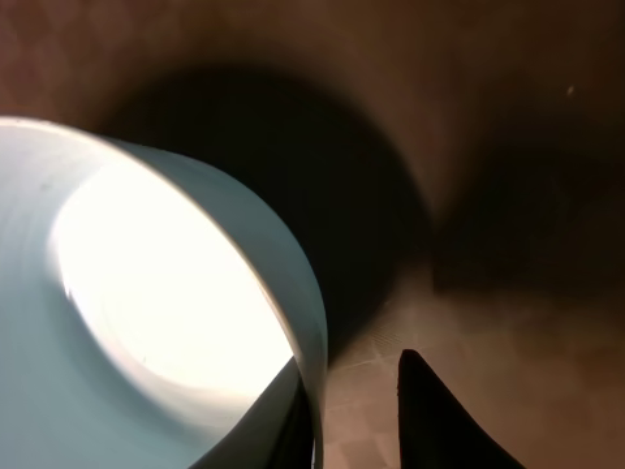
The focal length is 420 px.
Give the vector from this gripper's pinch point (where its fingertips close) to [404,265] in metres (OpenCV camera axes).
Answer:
(0.018, -0.026, 0.020)

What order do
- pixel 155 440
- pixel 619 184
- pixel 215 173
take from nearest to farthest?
pixel 619 184, pixel 215 173, pixel 155 440

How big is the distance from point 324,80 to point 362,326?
69 mm

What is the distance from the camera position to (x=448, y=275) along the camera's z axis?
0.366ft

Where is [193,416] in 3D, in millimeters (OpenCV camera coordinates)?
(-40, 62, 147)

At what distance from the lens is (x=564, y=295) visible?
10.4cm

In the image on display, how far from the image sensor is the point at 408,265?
4.50 inches

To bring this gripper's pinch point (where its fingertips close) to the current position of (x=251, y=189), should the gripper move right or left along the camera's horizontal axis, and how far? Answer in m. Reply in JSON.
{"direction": "left", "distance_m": 0.024}

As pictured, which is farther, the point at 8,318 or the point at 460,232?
the point at 8,318

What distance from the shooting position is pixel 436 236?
11.0 cm

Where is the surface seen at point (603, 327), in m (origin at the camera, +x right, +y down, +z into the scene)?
(0.075, 0.024, 0.103)

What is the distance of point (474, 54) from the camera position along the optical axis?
0.315 ft

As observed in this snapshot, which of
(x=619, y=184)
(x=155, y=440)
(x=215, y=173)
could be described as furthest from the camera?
(x=155, y=440)

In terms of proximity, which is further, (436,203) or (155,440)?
(155,440)

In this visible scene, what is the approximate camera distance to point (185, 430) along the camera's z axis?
0.147 m

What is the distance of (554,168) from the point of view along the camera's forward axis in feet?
0.319

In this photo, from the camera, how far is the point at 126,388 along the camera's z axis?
5.83 inches

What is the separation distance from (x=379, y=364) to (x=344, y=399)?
18 millimetres

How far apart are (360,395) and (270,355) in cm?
3.0

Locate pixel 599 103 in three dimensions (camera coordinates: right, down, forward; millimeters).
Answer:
(66, -30, 91)

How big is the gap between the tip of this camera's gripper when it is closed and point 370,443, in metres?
0.052

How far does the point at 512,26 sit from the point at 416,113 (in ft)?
0.094

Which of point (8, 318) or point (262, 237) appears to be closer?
point (262, 237)

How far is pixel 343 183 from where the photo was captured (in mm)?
114

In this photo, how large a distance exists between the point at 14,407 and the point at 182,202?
0.263ft

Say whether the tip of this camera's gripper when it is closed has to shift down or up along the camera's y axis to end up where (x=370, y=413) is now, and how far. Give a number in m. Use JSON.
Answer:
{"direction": "down", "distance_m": 0.021}
